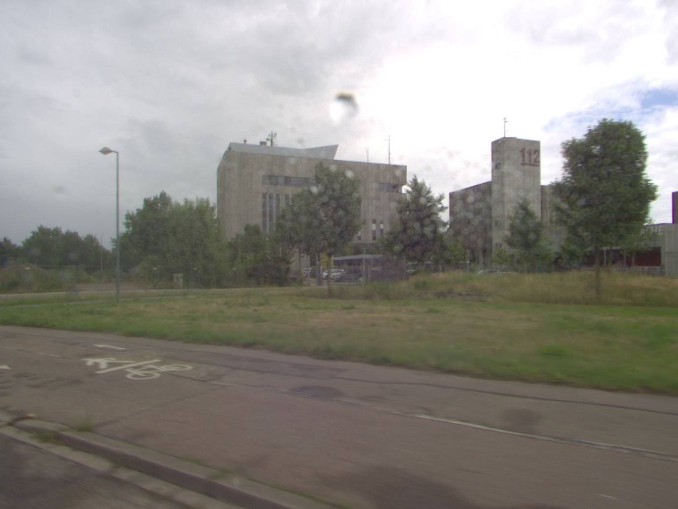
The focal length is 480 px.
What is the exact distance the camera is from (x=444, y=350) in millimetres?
7390

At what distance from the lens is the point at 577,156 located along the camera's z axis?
732 inches

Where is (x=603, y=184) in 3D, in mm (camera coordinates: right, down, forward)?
(9975, -2522, 17865)

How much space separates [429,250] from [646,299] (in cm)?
2185

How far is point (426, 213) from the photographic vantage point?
128 feet

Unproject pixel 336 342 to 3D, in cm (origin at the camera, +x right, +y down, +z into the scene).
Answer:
(-4, 143, 808)

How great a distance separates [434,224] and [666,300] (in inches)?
891

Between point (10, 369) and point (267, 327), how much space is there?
5.27m

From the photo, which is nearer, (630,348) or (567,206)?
(630,348)

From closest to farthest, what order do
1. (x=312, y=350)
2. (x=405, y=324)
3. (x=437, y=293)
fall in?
(x=312, y=350)
(x=405, y=324)
(x=437, y=293)

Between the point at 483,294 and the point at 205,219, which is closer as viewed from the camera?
the point at 483,294

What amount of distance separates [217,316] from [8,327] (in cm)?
505

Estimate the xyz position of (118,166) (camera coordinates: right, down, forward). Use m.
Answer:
(-10.74, -4.14, 23.95)

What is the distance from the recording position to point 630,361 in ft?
22.4

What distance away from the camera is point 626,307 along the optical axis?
17567mm

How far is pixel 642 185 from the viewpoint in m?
17.8

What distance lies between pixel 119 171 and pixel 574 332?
21.6m

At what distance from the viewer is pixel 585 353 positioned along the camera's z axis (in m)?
7.73

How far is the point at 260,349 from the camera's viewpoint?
839 cm

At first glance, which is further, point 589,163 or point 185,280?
point 185,280

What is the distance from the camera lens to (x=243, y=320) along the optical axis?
13483mm

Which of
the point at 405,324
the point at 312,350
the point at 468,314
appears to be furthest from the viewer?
the point at 468,314

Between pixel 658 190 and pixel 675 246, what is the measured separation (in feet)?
217
